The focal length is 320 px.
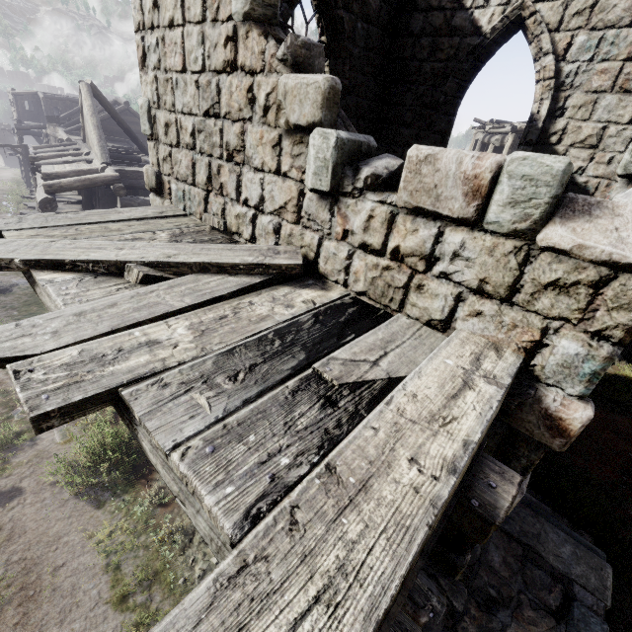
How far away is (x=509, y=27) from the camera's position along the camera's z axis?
19.2 feet

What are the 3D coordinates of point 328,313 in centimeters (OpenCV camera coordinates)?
(10, -2, 263)

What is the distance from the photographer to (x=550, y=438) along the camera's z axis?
216cm

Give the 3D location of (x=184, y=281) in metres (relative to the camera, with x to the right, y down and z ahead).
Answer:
(-1.10, -0.28, 2.63)

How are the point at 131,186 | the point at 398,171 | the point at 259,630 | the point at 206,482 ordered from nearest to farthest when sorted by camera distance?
the point at 259,630
the point at 206,482
the point at 398,171
the point at 131,186

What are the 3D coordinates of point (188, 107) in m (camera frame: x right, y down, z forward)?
(-1.56, -2.55, 3.85)

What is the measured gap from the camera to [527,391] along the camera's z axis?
213 cm

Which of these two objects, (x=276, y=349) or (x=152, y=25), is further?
(x=152, y=25)

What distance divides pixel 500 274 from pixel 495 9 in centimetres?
694

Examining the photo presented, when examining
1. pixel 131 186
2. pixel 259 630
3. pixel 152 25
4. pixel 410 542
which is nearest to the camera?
pixel 259 630

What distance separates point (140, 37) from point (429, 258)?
15.6 feet

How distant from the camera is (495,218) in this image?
6.63ft

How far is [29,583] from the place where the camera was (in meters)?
5.56

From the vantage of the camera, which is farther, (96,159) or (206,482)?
(96,159)

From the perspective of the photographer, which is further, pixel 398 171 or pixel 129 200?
pixel 129 200

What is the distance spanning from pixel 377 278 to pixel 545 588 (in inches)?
255

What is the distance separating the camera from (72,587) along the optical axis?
5.53 meters

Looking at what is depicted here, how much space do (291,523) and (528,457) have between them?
2.07m

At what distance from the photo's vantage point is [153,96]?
429 cm

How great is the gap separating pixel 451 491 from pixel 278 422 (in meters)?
0.82

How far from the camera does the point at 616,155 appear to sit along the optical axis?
5.40 metres

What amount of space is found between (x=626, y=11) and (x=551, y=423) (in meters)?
6.90

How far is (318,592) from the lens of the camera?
988 mm
